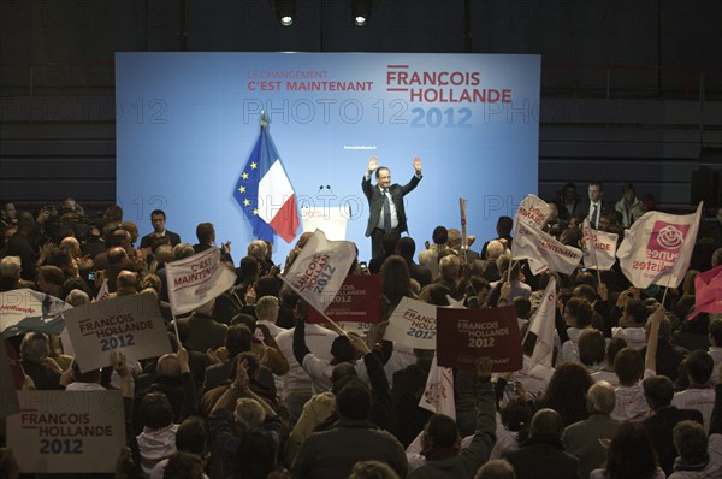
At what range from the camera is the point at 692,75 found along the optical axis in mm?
21797

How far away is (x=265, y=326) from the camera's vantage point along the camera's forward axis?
26.7 ft

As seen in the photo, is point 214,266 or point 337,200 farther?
point 337,200

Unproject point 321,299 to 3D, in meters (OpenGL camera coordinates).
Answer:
(-0.25, -0.38, -7.87)

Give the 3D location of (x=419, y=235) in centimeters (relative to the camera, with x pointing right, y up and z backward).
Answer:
(86, 6, -1820)

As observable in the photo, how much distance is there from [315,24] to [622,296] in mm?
12435

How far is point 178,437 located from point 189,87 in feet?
43.4

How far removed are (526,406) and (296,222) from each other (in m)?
12.0

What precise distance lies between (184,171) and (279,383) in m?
10.8

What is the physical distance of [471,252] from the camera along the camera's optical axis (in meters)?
13.1

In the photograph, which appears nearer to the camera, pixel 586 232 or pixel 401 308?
pixel 401 308

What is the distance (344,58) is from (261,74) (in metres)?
1.26

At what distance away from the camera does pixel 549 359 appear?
7648 mm

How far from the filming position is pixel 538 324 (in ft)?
24.6

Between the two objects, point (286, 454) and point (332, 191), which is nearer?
point (286, 454)

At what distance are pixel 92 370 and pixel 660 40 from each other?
17005mm

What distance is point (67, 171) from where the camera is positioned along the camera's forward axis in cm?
2102

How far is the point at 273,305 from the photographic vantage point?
8.40 m

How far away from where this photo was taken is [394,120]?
18312mm

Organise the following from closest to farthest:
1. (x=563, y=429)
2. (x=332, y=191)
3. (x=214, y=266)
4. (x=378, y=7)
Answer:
(x=563, y=429) < (x=214, y=266) < (x=332, y=191) < (x=378, y=7)

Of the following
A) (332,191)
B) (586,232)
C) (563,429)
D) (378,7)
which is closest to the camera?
(563,429)

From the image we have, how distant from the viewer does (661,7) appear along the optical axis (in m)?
21.8

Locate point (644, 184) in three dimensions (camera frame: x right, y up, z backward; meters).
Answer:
(4.79, 0.93, -20.81)
